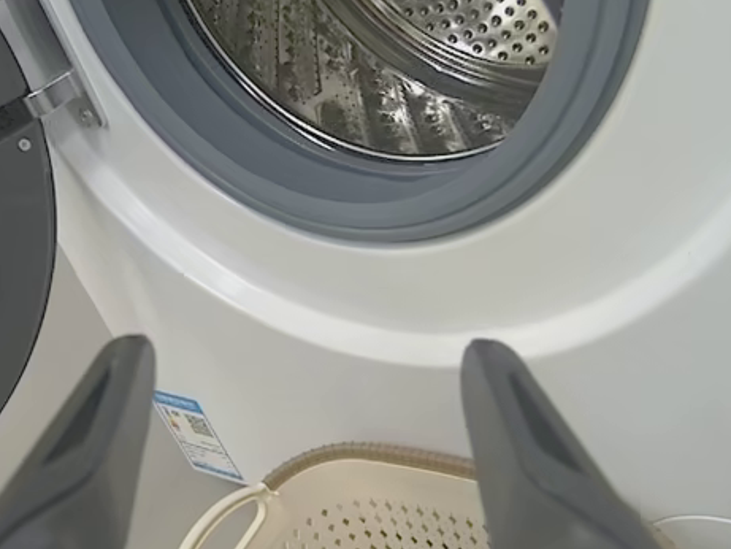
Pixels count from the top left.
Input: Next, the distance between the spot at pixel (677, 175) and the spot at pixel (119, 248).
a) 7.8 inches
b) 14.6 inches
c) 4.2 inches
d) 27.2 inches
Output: b)
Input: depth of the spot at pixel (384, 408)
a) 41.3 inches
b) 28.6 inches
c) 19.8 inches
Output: c)
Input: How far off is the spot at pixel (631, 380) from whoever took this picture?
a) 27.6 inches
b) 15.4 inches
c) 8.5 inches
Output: b)
